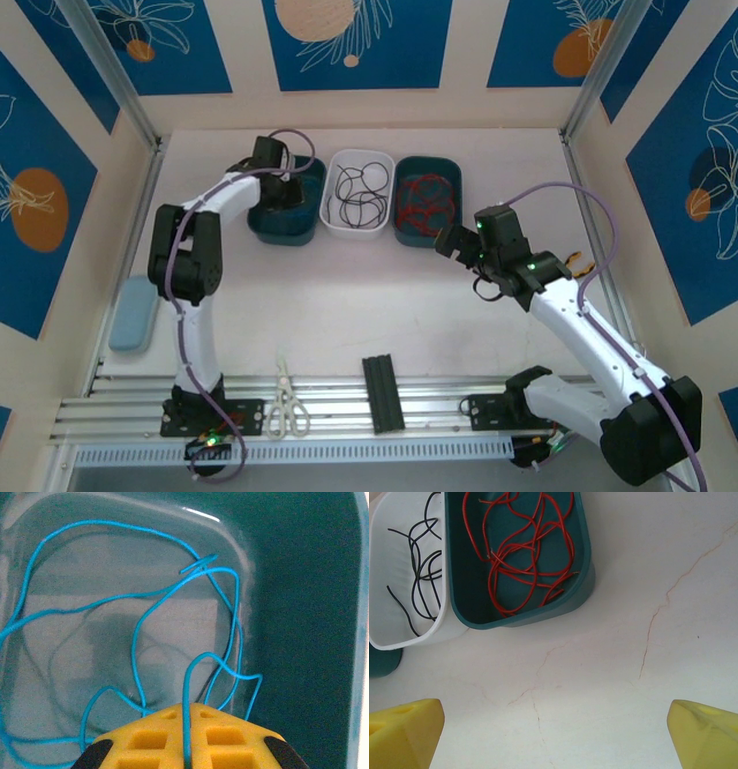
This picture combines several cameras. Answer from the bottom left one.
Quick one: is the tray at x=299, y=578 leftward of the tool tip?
nope

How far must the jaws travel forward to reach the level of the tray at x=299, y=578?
That'd be 4.4 cm.

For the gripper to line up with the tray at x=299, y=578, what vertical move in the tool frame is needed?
The tray at x=299, y=578 is 4.6 cm up.

